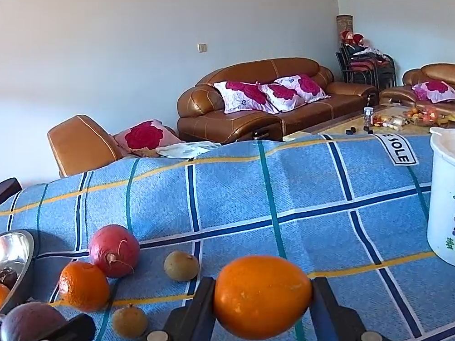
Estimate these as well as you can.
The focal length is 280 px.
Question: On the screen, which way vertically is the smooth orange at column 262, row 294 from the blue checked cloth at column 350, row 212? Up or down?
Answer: down

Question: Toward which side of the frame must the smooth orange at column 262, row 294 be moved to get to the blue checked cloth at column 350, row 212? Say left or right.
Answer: right

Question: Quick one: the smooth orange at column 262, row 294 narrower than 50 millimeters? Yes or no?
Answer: yes

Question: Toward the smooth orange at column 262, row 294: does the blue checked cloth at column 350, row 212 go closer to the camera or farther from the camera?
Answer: closer

